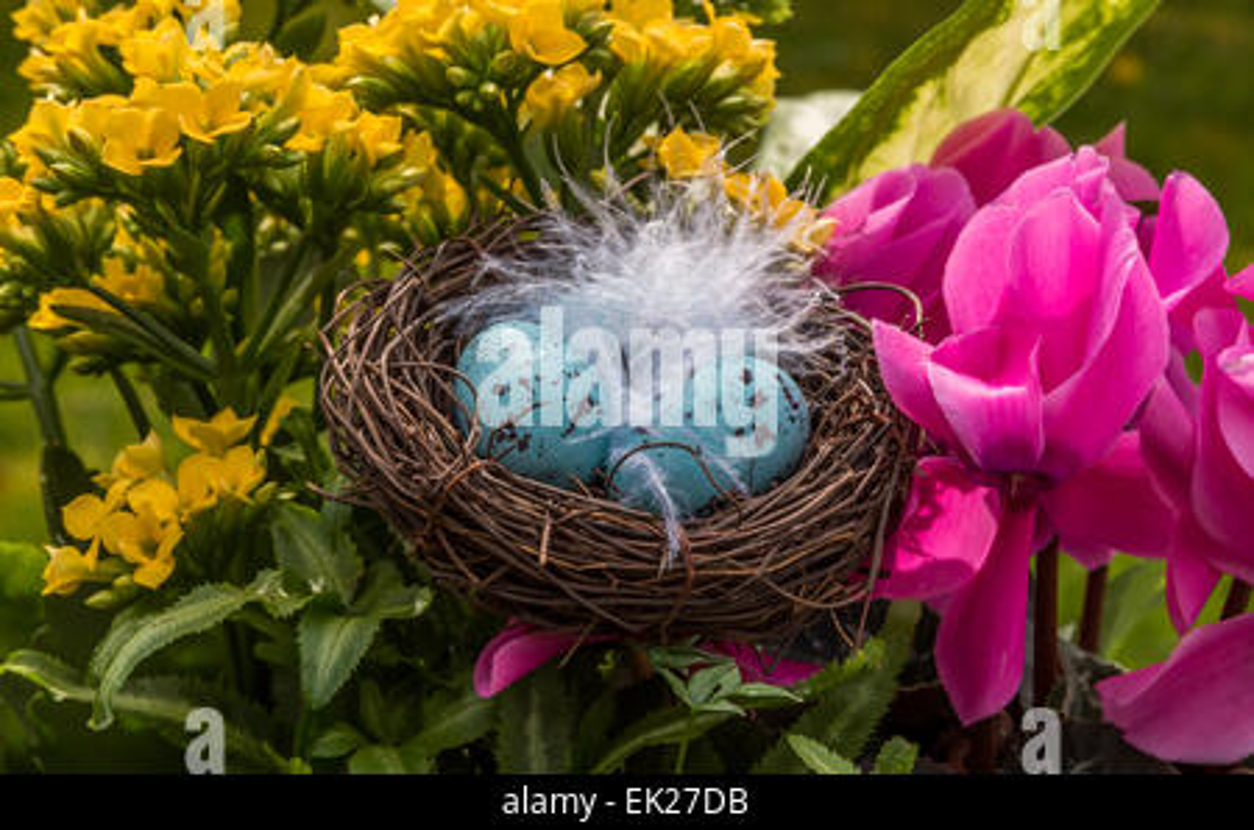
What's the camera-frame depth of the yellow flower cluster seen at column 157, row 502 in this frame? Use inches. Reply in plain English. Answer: It's roughly 15.8 inches from the lens.
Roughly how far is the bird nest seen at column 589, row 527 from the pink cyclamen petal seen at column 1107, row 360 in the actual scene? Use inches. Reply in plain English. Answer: Around 3.3 inches.
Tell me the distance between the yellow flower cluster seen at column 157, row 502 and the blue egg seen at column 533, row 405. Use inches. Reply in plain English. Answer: Close to 2.6 inches.
